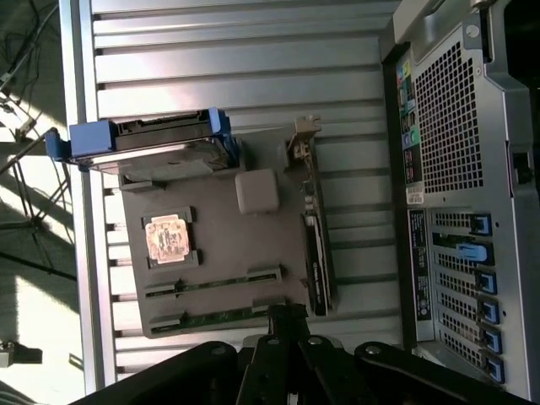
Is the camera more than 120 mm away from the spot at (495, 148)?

Yep.

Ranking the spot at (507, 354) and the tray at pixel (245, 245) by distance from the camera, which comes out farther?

Checking the spot at (507, 354) against the tray at pixel (245, 245), the farther from the camera turns out to be the tray at pixel (245, 245).

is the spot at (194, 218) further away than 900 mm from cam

Nope.

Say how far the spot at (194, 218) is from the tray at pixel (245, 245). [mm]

The actual distance between the spot at (194, 218) and the tray at pixel (245, 245) is close to 63 mm.

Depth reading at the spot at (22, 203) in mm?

The picture puts the spot at (22, 203) at a depth of 1179 mm.

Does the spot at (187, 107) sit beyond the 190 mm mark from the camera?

Yep.

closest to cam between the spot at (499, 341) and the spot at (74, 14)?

Of the spot at (499, 341) and the spot at (74, 14), the shallower in depth is the spot at (499, 341).

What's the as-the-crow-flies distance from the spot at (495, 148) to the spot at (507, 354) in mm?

The actual distance between the spot at (495, 148) and the spot at (507, 354) is close to 138 mm.

